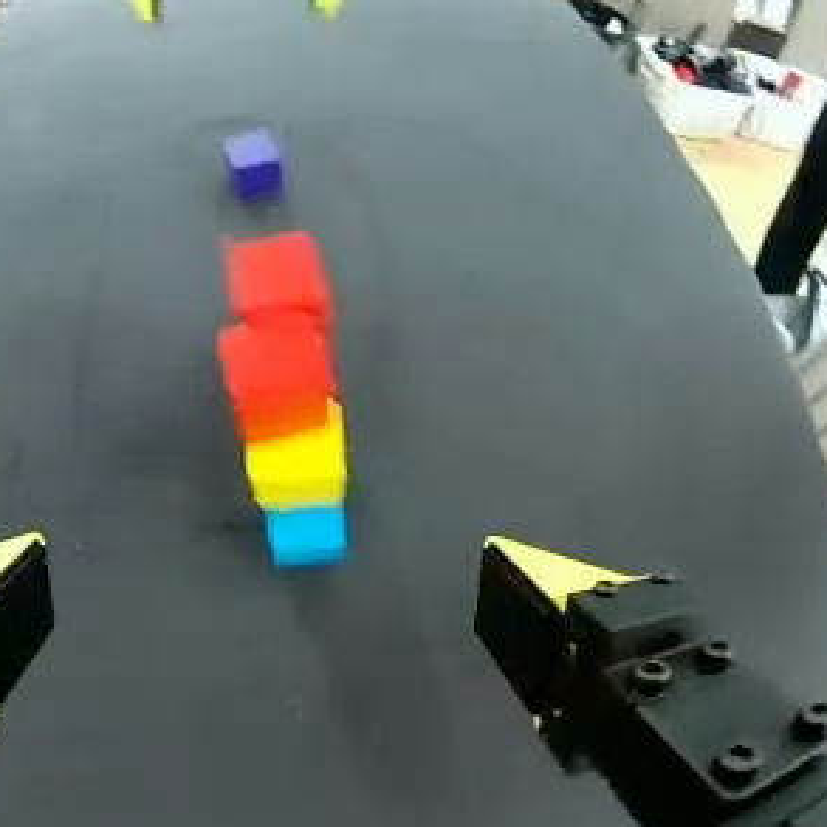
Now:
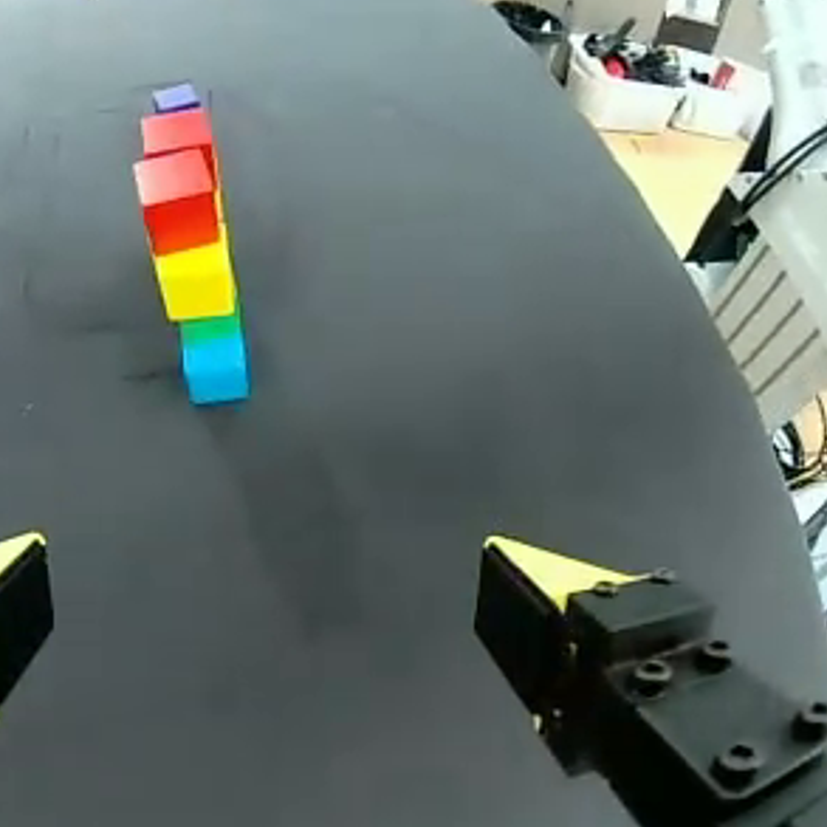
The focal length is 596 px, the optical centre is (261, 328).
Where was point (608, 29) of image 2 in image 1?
[678, 33]
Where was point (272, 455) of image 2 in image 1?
[374, 627]
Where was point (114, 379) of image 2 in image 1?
[195, 526]
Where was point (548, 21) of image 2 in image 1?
[616, 20]
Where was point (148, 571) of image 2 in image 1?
[236, 748]
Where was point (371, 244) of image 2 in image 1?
[487, 357]
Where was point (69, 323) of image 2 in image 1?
[138, 447]
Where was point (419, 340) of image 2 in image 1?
[537, 485]
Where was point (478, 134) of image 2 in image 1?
[597, 206]
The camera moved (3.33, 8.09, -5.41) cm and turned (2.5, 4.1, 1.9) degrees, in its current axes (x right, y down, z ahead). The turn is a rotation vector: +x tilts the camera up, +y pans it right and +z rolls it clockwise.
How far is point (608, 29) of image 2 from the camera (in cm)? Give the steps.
In image 1: (678, 33)
Lens distortion: too large to triangulate
Estimated depth ≈ 163.9 cm
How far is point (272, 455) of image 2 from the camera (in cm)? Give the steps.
In image 1: (374, 627)
Lens distortion: too large to triangulate
Estimated depth ≈ 29.4 cm
